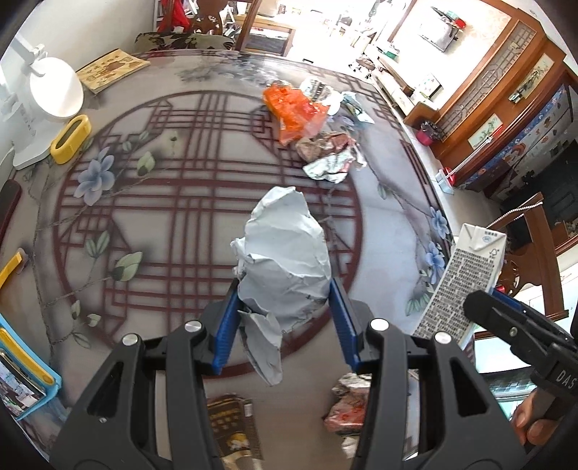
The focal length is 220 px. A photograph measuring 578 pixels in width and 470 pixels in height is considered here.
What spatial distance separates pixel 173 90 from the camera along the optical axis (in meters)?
0.32

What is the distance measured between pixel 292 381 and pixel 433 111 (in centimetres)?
292.6

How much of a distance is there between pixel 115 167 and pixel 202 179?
0.13 m

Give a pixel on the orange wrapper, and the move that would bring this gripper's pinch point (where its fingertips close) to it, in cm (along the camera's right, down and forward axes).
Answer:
(294, 112), offset (1.2, -21.2, 18.2)

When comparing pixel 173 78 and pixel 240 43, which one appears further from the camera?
pixel 240 43

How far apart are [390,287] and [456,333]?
174 millimetres

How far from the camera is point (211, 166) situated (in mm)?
268

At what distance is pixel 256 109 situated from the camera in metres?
0.34

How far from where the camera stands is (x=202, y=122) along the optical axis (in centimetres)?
29.9

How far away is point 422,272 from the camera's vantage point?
0.968 feet

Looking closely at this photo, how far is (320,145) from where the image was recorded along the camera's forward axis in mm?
277

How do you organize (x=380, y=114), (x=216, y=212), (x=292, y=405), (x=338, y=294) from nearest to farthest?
(x=338, y=294) → (x=292, y=405) → (x=216, y=212) → (x=380, y=114)

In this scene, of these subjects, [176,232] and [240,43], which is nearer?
[176,232]

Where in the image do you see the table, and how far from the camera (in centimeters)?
(390, 217), 32.0 centimeters

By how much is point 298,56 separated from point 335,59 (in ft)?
2.67

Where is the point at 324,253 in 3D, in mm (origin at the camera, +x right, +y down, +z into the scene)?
(18, 13, 108)

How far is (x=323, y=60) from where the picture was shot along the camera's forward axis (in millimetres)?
2378

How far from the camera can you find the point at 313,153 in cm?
28.2

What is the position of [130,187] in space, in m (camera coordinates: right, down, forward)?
(-0.195, -0.049, 0.223)
